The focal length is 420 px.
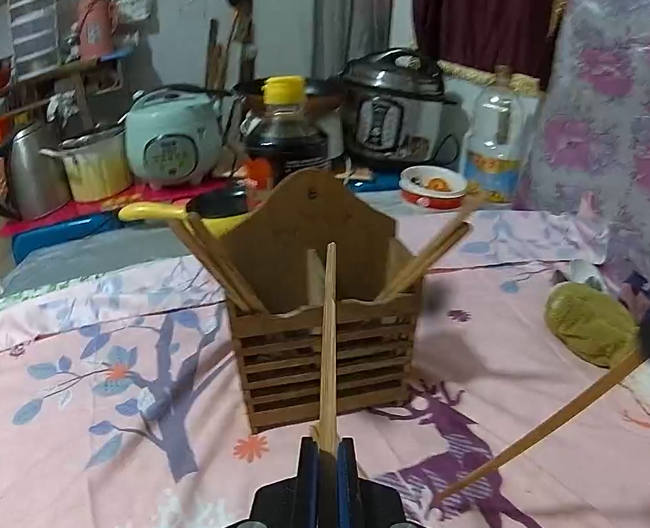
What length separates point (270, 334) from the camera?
29.4cm

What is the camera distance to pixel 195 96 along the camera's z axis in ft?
2.75

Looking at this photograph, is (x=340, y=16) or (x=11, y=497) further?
(x=340, y=16)

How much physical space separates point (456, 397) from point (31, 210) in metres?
0.96

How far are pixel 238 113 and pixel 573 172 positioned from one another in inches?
29.02

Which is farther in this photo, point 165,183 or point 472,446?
point 165,183

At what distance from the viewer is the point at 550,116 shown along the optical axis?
0.68 metres

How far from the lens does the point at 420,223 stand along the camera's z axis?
66.6 cm

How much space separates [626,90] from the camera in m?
0.51

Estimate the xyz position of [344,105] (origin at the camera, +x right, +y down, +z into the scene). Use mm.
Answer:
(44, -378, 950)

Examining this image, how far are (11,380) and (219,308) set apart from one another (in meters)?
0.27

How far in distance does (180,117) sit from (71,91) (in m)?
1.27

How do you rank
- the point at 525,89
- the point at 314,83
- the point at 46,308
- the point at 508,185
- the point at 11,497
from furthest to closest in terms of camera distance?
1. the point at 314,83
2. the point at 508,185
3. the point at 525,89
4. the point at 46,308
5. the point at 11,497

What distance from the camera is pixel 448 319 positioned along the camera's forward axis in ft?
1.53

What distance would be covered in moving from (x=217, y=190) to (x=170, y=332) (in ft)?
1.24

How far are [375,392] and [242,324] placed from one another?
138 mm

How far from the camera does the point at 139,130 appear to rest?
80.5 centimetres

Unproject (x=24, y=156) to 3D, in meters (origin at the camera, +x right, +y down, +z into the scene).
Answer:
(-0.665, -0.279, 0.751)

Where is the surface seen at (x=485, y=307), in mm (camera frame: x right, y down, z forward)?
(197, 48, 490)

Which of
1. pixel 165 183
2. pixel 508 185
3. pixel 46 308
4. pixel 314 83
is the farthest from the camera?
pixel 314 83

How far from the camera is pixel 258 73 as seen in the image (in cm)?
209.3

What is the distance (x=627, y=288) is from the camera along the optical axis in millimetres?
433

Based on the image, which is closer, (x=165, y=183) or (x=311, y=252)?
(x=311, y=252)
